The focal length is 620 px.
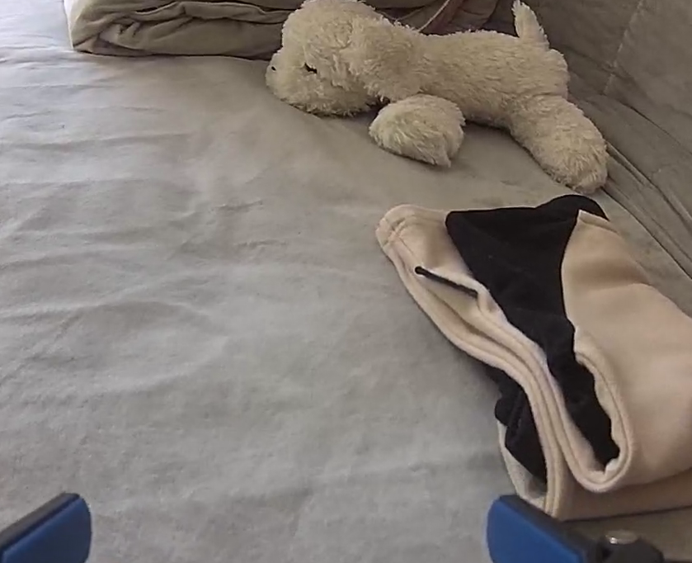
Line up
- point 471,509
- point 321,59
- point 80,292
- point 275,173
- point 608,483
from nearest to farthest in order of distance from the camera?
point 608,483 < point 471,509 < point 80,292 < point 275,173 < point 321,59

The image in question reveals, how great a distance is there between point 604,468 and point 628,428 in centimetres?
2.2

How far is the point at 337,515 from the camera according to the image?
0.751 ft

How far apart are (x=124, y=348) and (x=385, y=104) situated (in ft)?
1.235

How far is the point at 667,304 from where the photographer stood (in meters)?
0.367

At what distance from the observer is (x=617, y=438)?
220 millimetres

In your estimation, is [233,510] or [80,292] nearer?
[233,510]

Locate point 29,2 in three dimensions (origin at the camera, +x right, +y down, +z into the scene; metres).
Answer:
(-0.439, -0.417, 0.740)

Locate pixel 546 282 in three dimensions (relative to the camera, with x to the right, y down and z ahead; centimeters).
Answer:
(11.7, -0.1, 34.7)

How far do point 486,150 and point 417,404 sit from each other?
0.338m

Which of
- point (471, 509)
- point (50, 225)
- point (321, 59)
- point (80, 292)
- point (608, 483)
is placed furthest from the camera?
point (321, 59)

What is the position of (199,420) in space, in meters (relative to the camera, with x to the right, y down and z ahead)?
(-0.062, 0.058, 0.251)

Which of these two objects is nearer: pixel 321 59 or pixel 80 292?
pixel 80 292

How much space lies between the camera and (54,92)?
48.2cm

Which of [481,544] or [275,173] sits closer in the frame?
[481,544]

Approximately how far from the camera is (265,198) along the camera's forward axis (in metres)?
0.408

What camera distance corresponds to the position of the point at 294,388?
11.04 inches

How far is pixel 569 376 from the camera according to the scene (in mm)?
249

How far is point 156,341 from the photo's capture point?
0.282m

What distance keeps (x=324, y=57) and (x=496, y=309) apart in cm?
31.2

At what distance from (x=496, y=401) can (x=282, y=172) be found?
235 mm

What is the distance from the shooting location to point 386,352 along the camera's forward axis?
316 mm

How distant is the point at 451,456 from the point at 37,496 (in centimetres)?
17.7
